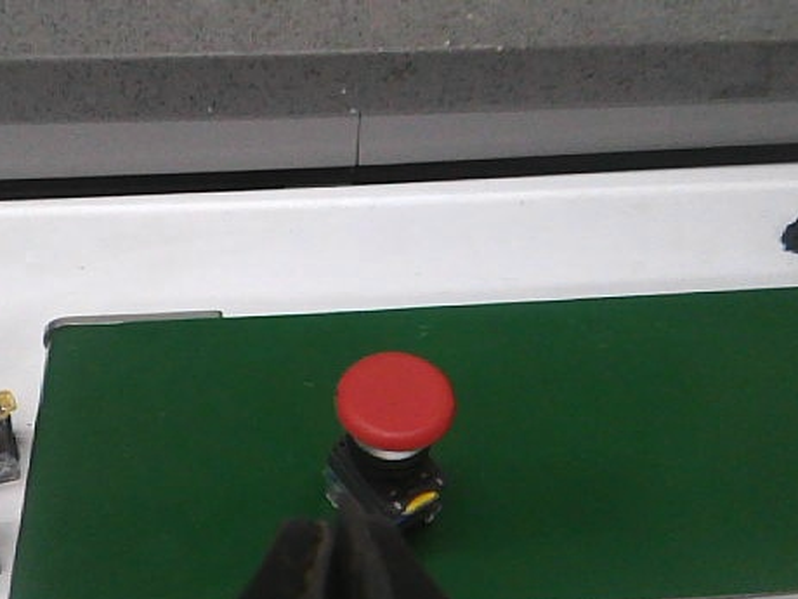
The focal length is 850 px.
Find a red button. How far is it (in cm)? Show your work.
Position in the image: (394, 400)
Edge pixels: (337, 401), (453, 401)
Span in the image = 453 - 337 = 116 px
Real span: about 3.8 cm
Depth = focal length * real span / span in the image = 850 * 3.8 / 116 = 27.8 cm
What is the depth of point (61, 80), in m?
0.467
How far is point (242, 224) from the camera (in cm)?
52.2
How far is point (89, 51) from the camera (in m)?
0.462
